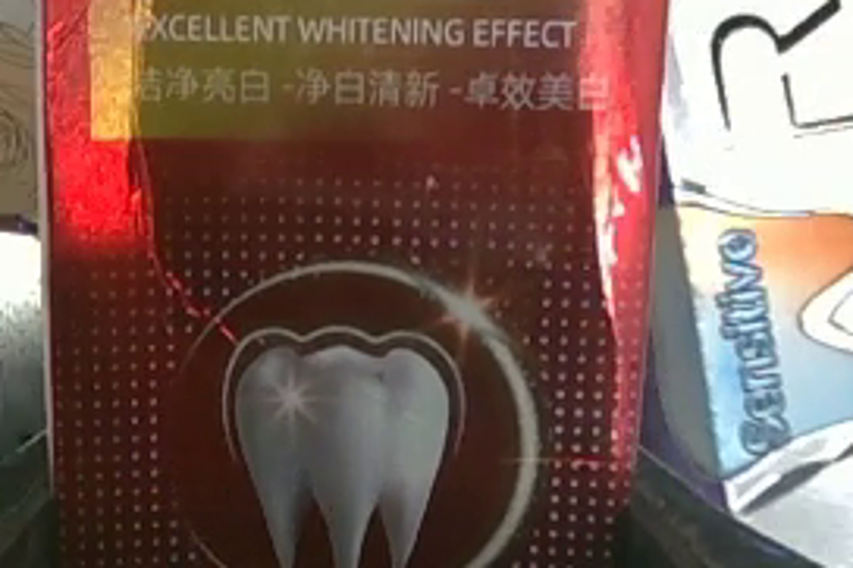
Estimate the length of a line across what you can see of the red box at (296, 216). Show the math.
Physical span ≈ 5.3 cm
Opposite edges: (51, 216), (650, 216)
Span in the image = 650 − 51 = 599 px
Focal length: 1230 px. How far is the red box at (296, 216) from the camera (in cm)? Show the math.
Distance from the camera = focal length × physical span / span in the image = 1230 × 5.3 / 599 = 10.9 cm
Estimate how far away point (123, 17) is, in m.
0.10
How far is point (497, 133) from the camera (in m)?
0.11
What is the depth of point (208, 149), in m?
0.11
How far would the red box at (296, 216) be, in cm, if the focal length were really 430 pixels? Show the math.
Distance from the camera = focal length × physical span / span in the image = 430 × 5.3 / 599 = 3.8 cm
